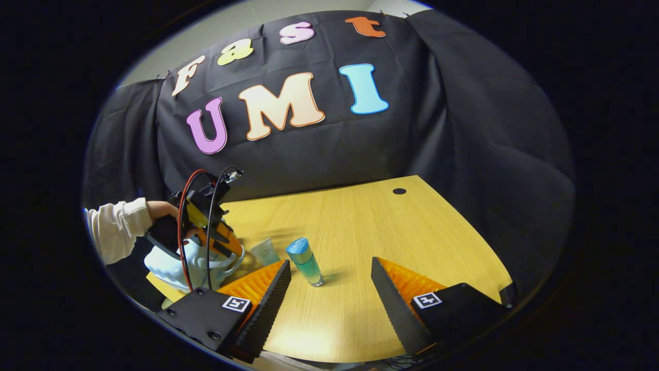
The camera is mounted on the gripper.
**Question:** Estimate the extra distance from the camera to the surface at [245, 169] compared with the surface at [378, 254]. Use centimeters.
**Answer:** 37.7 centimeters

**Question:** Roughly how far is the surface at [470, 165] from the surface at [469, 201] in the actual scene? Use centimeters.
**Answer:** 21.1 centimeters

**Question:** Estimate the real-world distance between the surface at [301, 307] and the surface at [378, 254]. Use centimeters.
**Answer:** 23.2 centimeters

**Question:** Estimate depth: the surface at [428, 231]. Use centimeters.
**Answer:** 39.4 centimeters

